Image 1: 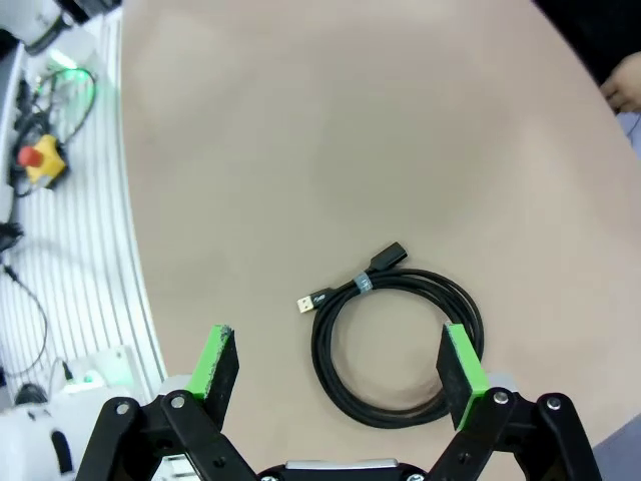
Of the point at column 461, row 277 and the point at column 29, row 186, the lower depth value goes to the point at column 461, row 277.
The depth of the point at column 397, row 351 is 31.7 centimetres.
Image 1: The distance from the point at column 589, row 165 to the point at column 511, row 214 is 12.6 centimetres.
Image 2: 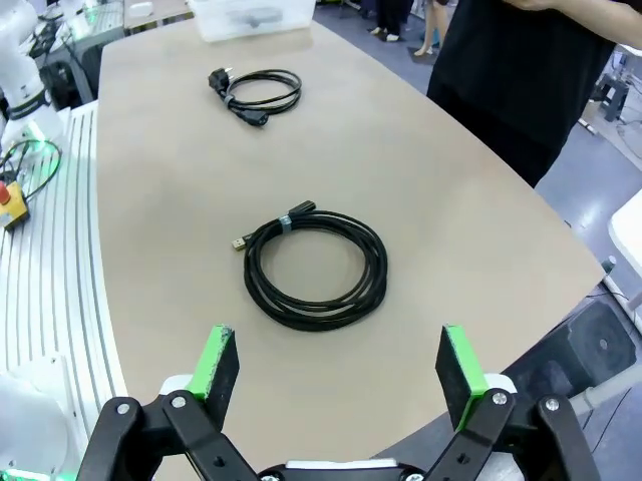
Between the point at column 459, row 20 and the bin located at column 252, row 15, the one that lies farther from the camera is the bin located at column 252, row 15.
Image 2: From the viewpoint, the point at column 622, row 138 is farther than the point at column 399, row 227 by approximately 198.1 centimetres.
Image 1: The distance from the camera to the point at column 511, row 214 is 32.4 centimetres.
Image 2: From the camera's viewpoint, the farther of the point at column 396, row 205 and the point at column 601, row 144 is the point at column 601, row 144.
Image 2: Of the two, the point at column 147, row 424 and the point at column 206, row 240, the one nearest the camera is the point at column 147, row 424.
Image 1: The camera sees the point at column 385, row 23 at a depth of 38.8 centimetres.
